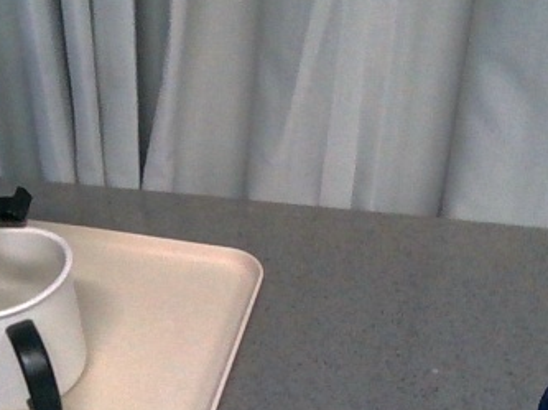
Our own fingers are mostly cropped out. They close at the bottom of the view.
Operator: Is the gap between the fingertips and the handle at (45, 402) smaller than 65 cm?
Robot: yes
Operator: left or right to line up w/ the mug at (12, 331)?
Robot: Hmm, left.
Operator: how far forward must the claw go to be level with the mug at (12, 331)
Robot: 22.8 cm along the approach axis.
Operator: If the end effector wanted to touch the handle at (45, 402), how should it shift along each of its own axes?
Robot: Go 10.7 cm left, 19.7 cm down and 21.1 cm forward.
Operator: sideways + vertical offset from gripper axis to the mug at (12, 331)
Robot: The sideways and vertical offset from the gripper's axis to the mug at (12, 331) is 12.4 cm left and 15.8 cm down.
